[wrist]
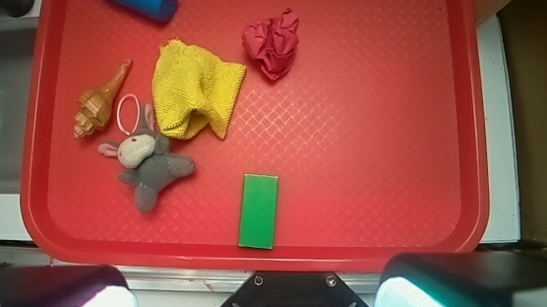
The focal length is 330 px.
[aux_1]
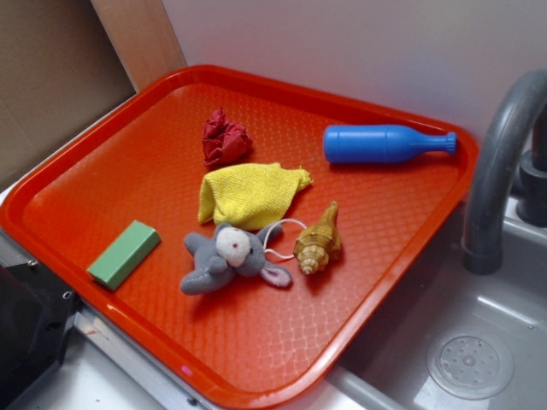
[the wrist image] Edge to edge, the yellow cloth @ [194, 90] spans 0.075m.
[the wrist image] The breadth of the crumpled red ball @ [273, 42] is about 0.043m.
